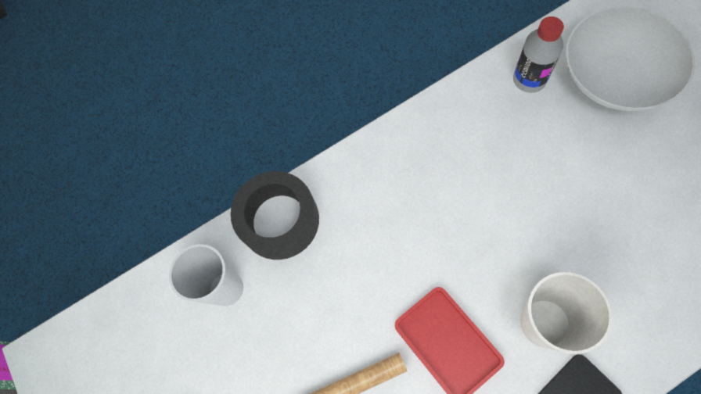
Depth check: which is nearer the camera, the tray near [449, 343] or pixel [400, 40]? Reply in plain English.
the tray near [449, 343]

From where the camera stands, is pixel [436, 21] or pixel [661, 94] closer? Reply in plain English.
Closer: pixel [661, 94]

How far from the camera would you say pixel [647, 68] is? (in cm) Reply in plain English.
Estimated at 76.2 cm.

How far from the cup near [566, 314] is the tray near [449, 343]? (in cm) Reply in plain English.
Just about 15.2 cm.

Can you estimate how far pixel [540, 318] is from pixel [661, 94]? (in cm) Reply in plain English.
About 36.3 cm apart.

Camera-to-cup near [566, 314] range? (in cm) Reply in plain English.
That's 65.3 cm.

